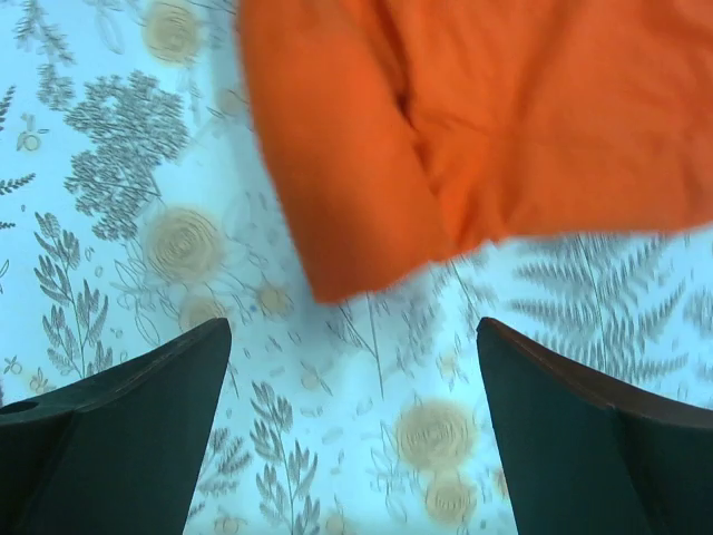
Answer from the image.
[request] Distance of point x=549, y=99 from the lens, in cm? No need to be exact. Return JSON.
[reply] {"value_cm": 21}
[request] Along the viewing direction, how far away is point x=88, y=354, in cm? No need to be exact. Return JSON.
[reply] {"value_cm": 23}
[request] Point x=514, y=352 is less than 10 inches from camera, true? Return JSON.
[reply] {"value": true}
